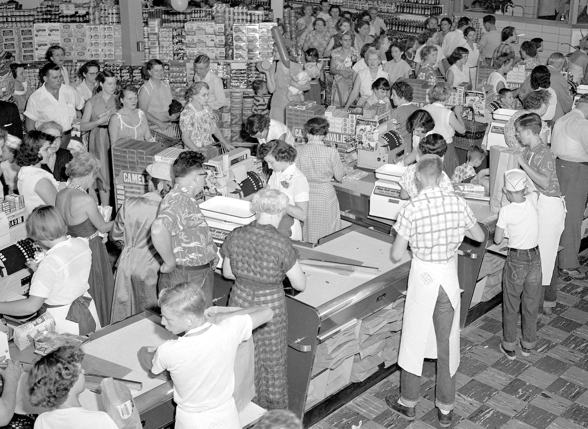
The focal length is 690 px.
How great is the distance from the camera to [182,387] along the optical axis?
10.3 feet

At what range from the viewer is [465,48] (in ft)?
31.4

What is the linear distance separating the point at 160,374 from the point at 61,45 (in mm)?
7579

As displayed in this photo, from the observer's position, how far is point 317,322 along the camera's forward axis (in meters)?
4.08

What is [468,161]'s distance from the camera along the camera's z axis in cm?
648

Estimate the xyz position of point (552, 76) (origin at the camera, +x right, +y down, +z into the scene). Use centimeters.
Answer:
(305, -163, 806)

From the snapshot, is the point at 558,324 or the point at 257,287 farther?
the point at 558,324

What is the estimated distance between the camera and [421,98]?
8.21m

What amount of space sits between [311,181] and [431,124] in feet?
4.06

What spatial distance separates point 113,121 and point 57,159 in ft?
2.46

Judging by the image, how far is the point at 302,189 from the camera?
508 centimetres

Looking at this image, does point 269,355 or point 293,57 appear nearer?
point 269,355

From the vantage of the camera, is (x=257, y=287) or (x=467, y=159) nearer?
(x=257, y=287)

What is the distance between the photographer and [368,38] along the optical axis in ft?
41.8

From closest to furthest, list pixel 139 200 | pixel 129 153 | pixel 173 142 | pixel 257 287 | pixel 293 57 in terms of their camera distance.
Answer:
pixel 257 287
pixel 139 200
pixel 129 153
pixel 173 142
pixel 293 57

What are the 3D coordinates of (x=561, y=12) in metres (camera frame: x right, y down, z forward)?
(5.67, -4.27, 14.43)

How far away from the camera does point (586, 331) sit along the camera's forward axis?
18.9 ft

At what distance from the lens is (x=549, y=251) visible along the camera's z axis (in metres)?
5.47

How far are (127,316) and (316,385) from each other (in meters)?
1.50

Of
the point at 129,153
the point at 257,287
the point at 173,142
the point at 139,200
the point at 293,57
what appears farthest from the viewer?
the point at 293,57

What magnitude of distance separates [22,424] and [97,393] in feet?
1.21

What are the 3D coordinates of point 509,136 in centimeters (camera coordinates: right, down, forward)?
(186, -67, 591)

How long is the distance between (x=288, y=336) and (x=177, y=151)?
6.53 ft
